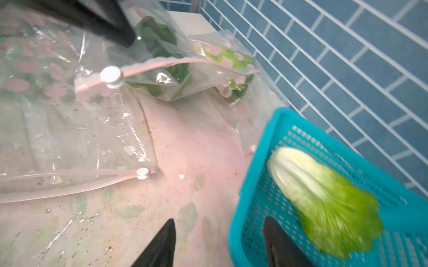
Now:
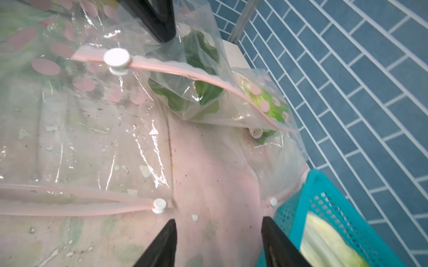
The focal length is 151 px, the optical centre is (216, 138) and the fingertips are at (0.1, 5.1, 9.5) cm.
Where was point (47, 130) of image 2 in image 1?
[36, 137]
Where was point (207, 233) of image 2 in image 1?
[195, 186]
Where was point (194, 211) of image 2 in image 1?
[180, 171]
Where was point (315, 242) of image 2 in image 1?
[289, 168]
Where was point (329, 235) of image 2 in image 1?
[302, 160]
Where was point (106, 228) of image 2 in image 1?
[106, 198]
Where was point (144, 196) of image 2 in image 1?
[133, 169]
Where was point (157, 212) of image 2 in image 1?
[142, 178]
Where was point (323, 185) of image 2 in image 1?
[291, 118]
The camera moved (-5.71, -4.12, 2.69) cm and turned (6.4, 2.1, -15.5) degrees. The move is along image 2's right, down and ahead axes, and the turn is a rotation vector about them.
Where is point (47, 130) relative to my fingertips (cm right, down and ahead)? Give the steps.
In image 1: (36, 137)
Lens distortion: small
With the camera's turn undone = (36, 137) rotated by (-6.4, -2.1, 15.5) degrees = (29, 103)
Shift in y = 103 - 130 = -27 px
Pixels from centre = 103 - 138 = -35 px
Depth = (focal length × move down - pixels from centre × move ahead) / shift = (151 × (-4.12) - (-35) × 2.69) / (-27) = (-622.12 - (-94.15)) / (-27) = -527.97 / (-27) = 19.6 cm
Right of the camera ≈ -22.1 cm
Down from the camera ≈ -1.0 cm
Offset = (right, down, depth) - fingertips = (-22.1, -1.0, 19.6) - (0.1, 5.1, 9.5) = (-22.2, -6.1, 10.1) cm
Between the fingers? no
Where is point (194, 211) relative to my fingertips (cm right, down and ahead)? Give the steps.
In image 1: (180, 171)
Lens distortion: small, but non-square pixels can throw off triangulation
Depth ≈ 23.6 cm
Right of the camera ≈ -3.5 cm
Down from the camera ≈ 10.6 cm
Offset = (right, down, depth) - fingertips = (-3.5, 10.6, 23.6) - (0.1, 5.1, 9.5) = (-3.6, 5.5, 14.1) cm
Between the fingers? no
